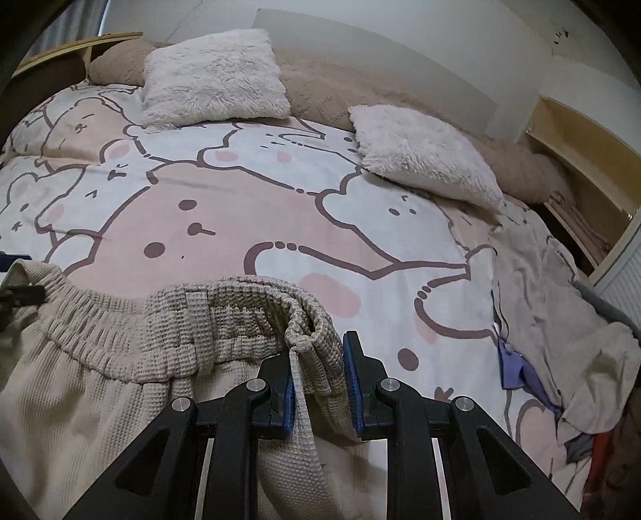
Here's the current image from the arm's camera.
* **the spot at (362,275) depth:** 0.271 m
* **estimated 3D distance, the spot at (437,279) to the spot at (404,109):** 0.510 m
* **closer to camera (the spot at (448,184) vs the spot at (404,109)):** the spot at (448,184)
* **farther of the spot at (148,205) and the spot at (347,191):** the spot at (347,191)
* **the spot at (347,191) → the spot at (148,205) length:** 0.303 m
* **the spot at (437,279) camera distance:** 0.301 m
